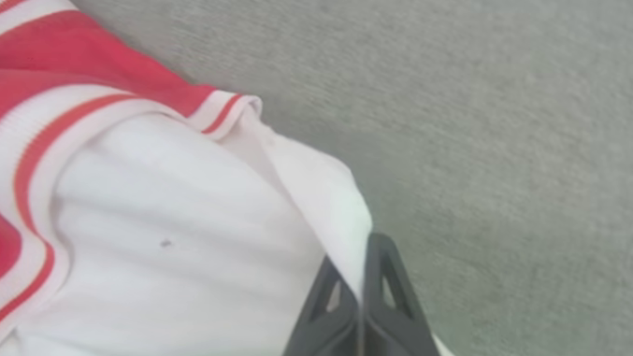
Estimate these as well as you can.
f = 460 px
Prompt: What is the depth value of the spot at pixel (x=490, y=84)? Round it.
Response: roughly 19 cm

Prompt: Between the spot at pixel (x=117, y=227) and the spot at pixel (x=494, y=229), which is further from where the shot was taken?
Response: the spot at pixel (x=494, y=229)

Prompt: How far would I have to move to get from the white sleeve at (x=153, y=273) to the spot at pixel (x=119, y=277) in a straight line? Round it.
Response: roughly 1 cm

Prompt: Quick one: depth of the white sleeve at (x=153, y=273)? Round it.
Response: roughly 13 cm

